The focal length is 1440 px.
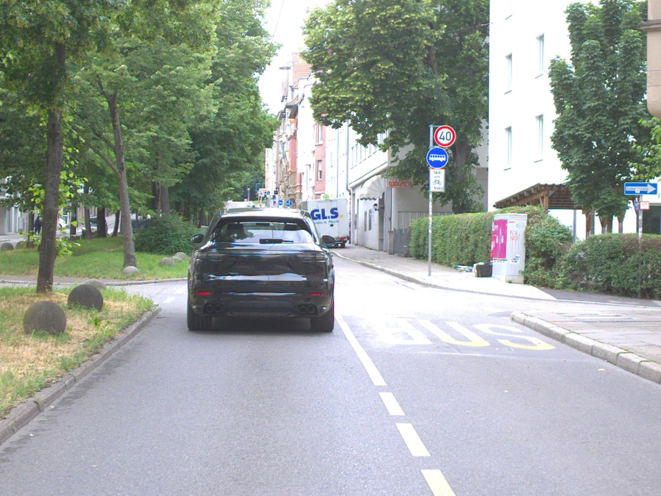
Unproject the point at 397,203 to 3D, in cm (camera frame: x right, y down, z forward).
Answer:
(329, -216, 7064)

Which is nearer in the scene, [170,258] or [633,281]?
[633,281]

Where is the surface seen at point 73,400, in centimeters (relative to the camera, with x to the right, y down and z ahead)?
(-216, 127, 1210)

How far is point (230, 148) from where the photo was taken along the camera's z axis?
218ft

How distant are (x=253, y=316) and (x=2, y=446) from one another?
29.6 ft

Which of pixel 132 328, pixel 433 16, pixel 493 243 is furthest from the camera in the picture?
pixel 433 16

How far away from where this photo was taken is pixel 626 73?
36.9 metres

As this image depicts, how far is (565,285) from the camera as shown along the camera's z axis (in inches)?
1431

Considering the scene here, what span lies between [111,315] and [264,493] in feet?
37.1

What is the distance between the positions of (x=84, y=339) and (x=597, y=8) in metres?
25.1

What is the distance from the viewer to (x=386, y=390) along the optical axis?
42.7 feet

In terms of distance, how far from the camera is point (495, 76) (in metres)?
64.5

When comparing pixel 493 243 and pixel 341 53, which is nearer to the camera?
pixel 493 243

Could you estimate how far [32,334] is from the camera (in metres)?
16.1

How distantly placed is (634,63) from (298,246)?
19976 millimetres

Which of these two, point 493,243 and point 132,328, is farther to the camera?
point 493,243

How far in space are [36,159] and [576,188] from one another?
16831 millimetres

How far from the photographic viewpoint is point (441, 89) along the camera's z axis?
195 feet

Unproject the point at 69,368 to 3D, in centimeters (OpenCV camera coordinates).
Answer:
(-243, 111, 1340)

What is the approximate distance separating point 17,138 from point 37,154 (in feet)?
9.35

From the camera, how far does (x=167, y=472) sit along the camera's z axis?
28.9ft

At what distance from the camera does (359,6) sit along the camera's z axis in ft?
188

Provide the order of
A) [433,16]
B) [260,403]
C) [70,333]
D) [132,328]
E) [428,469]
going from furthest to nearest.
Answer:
[433,16]
[132,328]
[70,333]
[260,403]
[428,469]
